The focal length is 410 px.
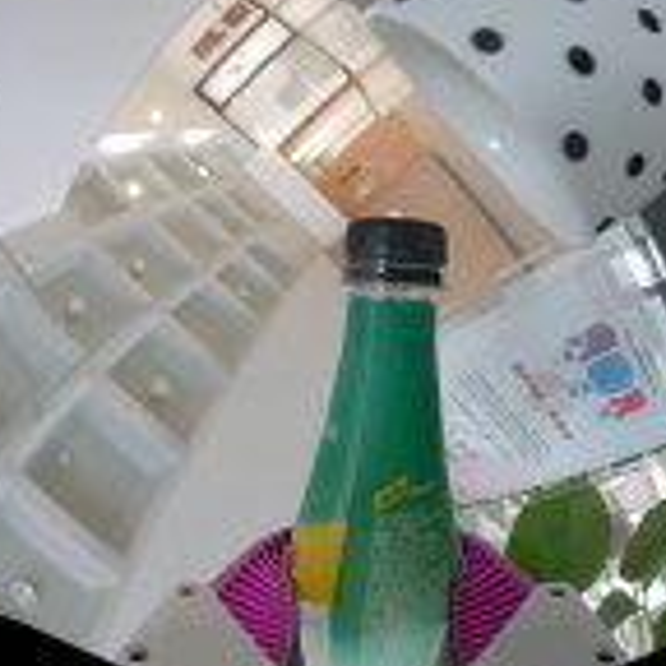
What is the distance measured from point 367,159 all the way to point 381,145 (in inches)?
14.37

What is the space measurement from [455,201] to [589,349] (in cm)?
711.9

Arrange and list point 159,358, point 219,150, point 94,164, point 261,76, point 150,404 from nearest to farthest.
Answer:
point 150,404 → point 159,358 → point 94,164 → point 261,76 → point 219,150

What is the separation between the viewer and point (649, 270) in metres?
0.209

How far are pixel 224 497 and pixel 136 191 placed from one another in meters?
3.986

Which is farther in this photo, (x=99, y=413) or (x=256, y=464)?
(x=256, y=464)

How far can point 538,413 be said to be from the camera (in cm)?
32.0

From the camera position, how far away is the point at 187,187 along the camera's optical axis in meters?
5.778

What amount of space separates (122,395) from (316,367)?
255.5cm

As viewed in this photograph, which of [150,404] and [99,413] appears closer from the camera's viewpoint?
[99,413]

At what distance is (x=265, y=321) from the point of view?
4917 mm

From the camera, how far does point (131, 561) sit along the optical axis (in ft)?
6.330

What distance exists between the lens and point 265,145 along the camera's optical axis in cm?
722.1

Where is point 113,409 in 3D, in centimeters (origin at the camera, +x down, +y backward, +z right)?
(52.3, -264.7, -164.6)

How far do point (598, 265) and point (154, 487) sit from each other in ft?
10.109

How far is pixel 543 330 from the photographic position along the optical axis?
0.276 meters

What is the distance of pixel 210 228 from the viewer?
5.368m

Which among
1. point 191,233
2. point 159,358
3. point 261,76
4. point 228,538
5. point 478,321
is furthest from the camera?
point 261,76

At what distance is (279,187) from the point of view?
7527 mm

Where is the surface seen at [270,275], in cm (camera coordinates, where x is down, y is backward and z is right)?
(-84.9, -581.9, -91.4)

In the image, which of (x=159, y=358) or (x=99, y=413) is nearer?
(x=99, y=413)

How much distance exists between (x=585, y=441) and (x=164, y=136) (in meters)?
6.420

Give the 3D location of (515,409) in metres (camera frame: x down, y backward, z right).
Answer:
(0.066, -0.329, 0.161)
